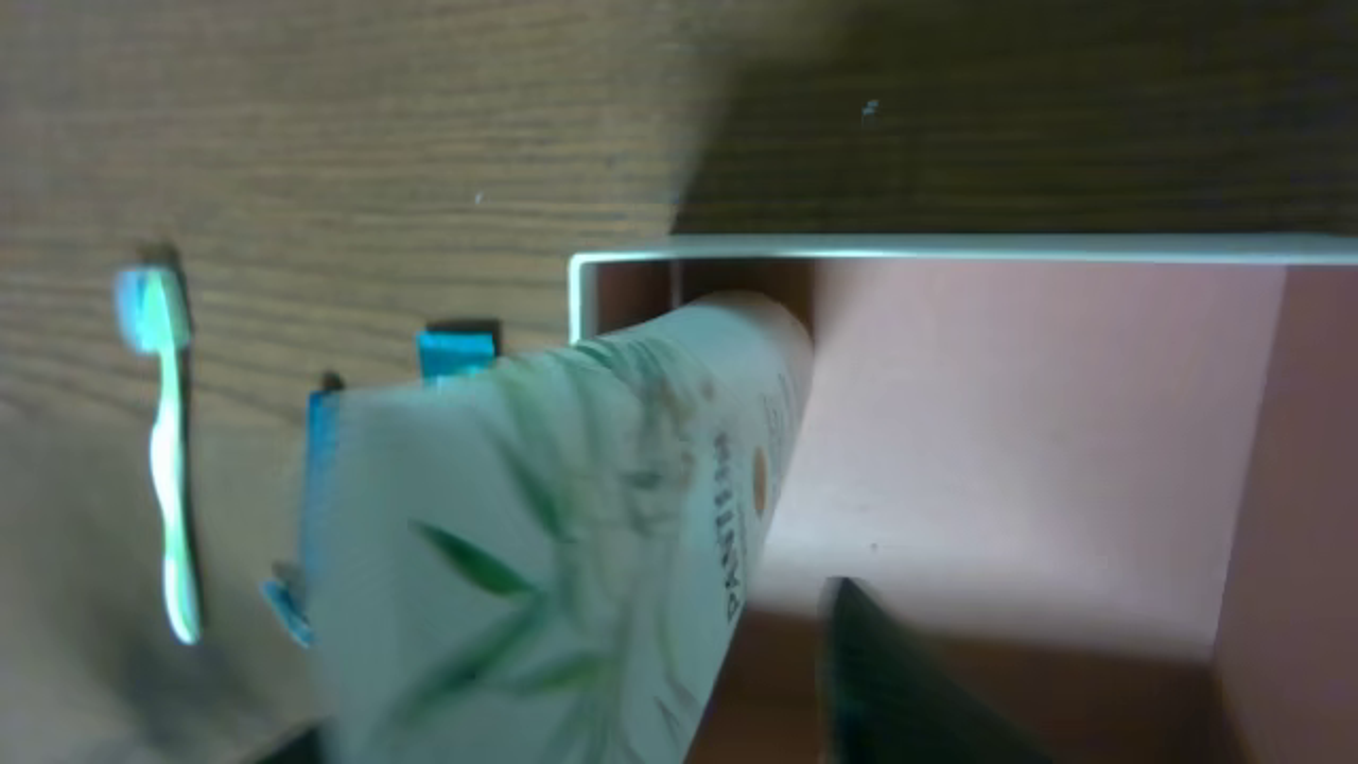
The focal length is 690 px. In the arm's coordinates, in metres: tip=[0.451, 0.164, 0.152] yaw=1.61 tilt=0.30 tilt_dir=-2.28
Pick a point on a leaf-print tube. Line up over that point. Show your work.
Leaf-print tube: pixel (548, 489)
Going straight down, the gripper lands at: (671, 631)
Error right in the image ≈ -0.005 m
Error up in the image ≈ 0.031 m
Image right, in the arm's axes = (cos(yaw), sin(yaw)) = (cos(1.61), sin(1.61)) = (-0.039, 0.999)
Image up, in the arm's axes = (-sin(yaw), cos(yaw)) = (-0.999, -0.039)
Move = error right · image right + error up · image up = -0.005 · (-0.039, 0.999) + 0.031 · (-0.999, -0.039) = (-0.031, -0.006) m
New position = tip + move = (0.451, 0.164) + (-0.031, -0.006) = (0.420, 0.158) m
Distance to move = √((-0.031)² + (-0.006)²) = 0.032 m
Lined up before moving (within 0.02 m)? 0.032 ≥ 0.02, so no
